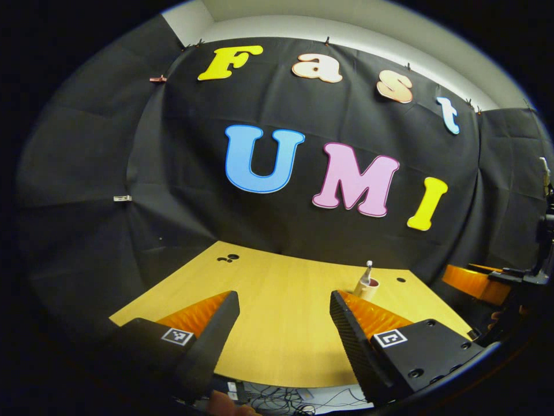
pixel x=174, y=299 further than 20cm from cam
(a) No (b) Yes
b
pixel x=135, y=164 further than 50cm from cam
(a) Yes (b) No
a
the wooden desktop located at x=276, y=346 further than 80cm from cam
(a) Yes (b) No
b
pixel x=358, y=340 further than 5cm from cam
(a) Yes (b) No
a
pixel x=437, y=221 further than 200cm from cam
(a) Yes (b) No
b
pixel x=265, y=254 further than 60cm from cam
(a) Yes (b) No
a
